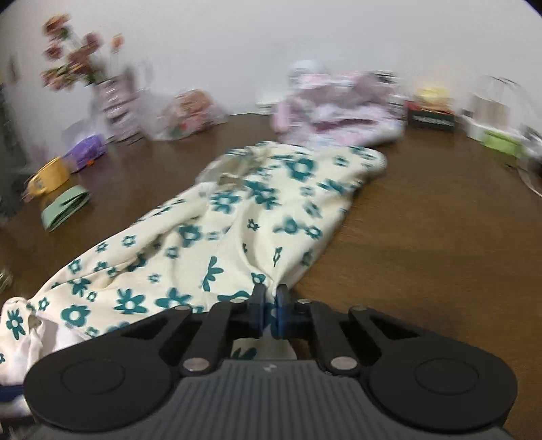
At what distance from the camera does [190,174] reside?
35.6cm

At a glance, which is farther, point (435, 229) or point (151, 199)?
point (151, 199)

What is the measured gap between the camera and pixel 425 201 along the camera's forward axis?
0.223m

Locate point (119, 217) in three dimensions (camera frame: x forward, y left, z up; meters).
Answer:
(0.296, 0.209, 0.019)

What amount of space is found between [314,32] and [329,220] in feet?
1.669

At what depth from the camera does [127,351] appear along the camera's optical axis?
5.4cm

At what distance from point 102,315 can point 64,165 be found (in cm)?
74.6

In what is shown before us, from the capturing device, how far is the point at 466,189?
0.229 meters

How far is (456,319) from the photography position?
0.408ft

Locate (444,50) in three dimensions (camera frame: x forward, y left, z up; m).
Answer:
(0.336, -0.365, 0.383)

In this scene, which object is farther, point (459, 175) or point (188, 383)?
point (459, 175)

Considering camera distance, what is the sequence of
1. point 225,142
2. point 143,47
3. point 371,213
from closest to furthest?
point 371,213, point 225,142, point 143,47

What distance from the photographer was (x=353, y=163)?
237 millimetres

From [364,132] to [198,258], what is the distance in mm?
293

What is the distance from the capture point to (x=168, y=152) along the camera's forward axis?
0.475m

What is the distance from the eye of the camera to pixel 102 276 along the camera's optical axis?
0.159 m

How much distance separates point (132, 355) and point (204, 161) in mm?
376

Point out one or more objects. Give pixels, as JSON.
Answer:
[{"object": "cloth", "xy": [237, 220]}]
